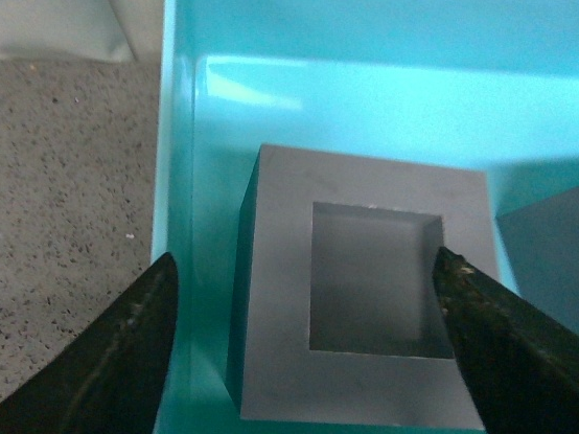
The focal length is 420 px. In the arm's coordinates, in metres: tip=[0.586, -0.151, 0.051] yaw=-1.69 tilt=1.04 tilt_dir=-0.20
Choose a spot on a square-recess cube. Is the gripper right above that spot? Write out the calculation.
Square-recess cube: pixel (339, 340)
Where the gripper would land: (277, 299)
Offset right in the image ≈ 0.022 m
Offset up in the image ≈ -0.009 m
Image right, in the arm's axes = (cos(yaw), sin(yaw)) = (cos(-1.69), sin(-1.69)) = (-0.119, -0.993)
Image up, in the arm's axes = (-sin(yaw), cos(yaw)) = (0.993, -0.119)
Move = offset right · image right + offset up · image up = 0.022 · (-0.119, -0.993) + (-0.009) · (0.993, -0.119) = (-0.012, -0.021) m
New position = tip + move = (0.586, -0.151) + (-0.012, -0.021) = (0.574, -0.172) m
Length of the move = √((-0.012)² + (-0.021)²) = 0.024 m
Lined up (within 0.02 m)? 0.024 ≥ 0.02, so no
